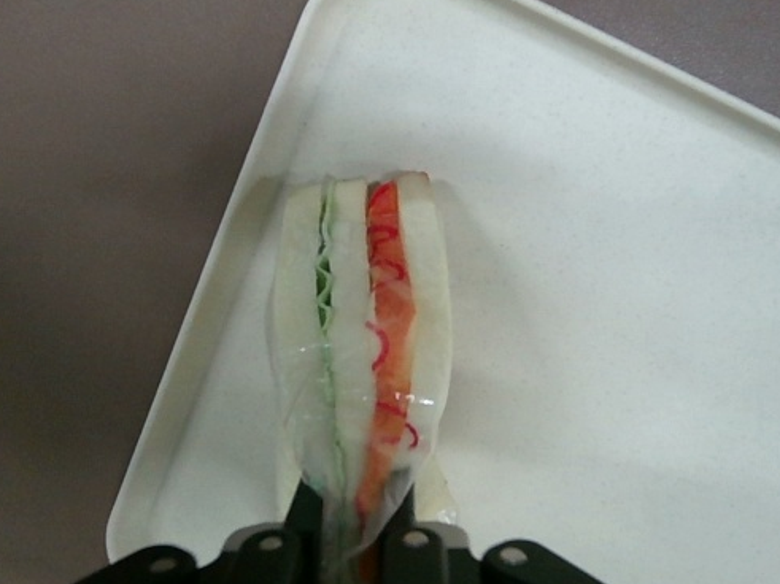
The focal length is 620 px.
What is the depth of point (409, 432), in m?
0.143
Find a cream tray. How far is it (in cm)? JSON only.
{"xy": [688, 337], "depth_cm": 21.6}
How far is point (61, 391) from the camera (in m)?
0.240
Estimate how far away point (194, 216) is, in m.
0.222
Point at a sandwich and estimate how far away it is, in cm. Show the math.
Position in the image: (364, 337)
Edge pixels: (279, 405), (448, 393)
Size in pixels = sqrt((448 - 279)^2 + (405 - 393)^2) = 169 px
True size ≈ 4.1 cm
Distance from the camera = focal length * true size / size in pixels = 620 * 4.1 / 169 = 15.0 cm
